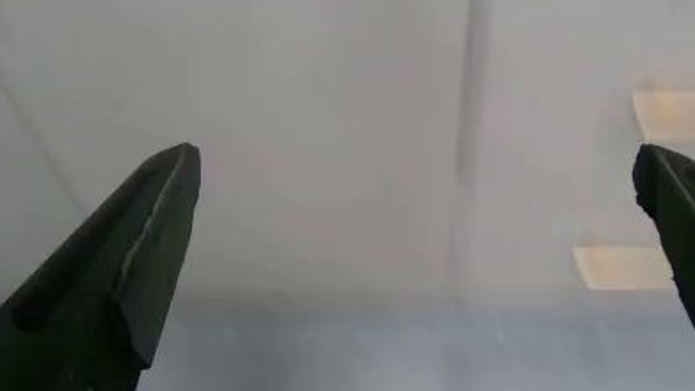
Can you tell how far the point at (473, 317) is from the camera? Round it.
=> Maybe 75 centimeters.
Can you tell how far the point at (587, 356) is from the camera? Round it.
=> Maybe 71 centimeters.
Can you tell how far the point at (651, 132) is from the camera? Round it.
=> Maybe 53 centimeters.
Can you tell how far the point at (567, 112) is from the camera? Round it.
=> Maybe 52 centimeters.
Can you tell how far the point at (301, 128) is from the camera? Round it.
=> Maybe 56 centimeters.
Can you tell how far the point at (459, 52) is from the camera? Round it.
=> Maybe 47 centimeters.
